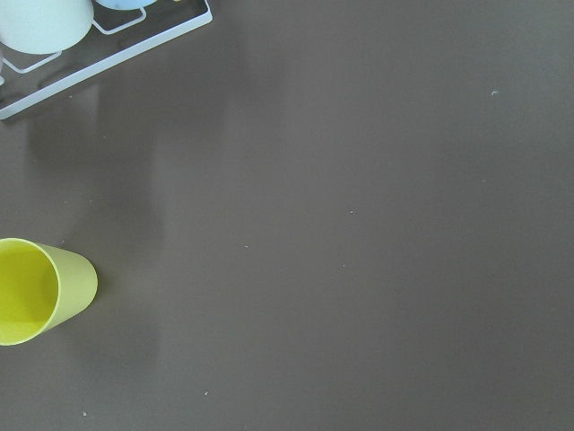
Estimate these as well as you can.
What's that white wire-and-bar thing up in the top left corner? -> Part of a white rack
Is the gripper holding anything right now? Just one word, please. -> Nothing
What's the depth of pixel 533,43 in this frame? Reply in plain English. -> 40 cm or so.
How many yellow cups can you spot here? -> There is one yellow cup.
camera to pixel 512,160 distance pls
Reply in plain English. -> About 39 cm.
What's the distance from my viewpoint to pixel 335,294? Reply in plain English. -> About 38 cm.
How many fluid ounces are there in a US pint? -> A US pint contains 16 US fluid ounces.
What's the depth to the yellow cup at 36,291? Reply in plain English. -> 37 cm from the camera.
